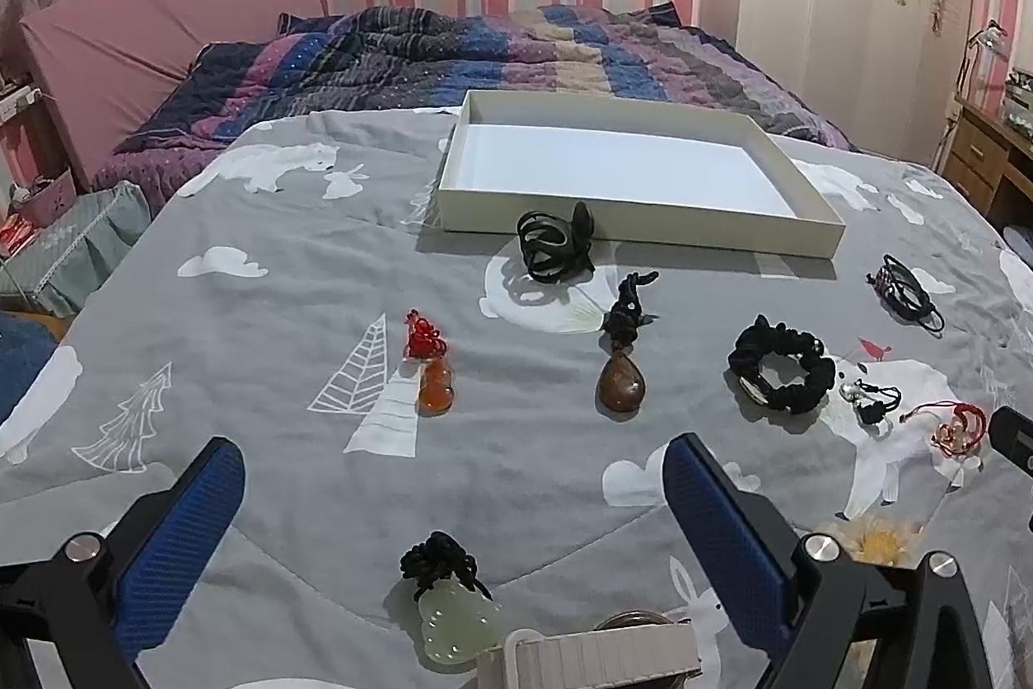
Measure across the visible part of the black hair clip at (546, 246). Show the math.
True span ≈ 4.8 cm
Opposite edges: (521, 252), (592, 237)
Span in pixels = √((592 - 521)² + (252 - 237)²) = 73 px
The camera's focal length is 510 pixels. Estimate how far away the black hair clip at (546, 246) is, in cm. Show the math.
Depth = focal length × true span / span in pixels = 510 × 4.8 / 73 = 33.5 cm
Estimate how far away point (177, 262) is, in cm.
36.2
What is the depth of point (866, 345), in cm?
26.6
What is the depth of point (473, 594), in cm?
17.2
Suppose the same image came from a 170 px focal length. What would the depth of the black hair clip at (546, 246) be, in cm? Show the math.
Depth = focal length × true span / span in pixels = 170 × 4.8 / 73 = 11.2 cm
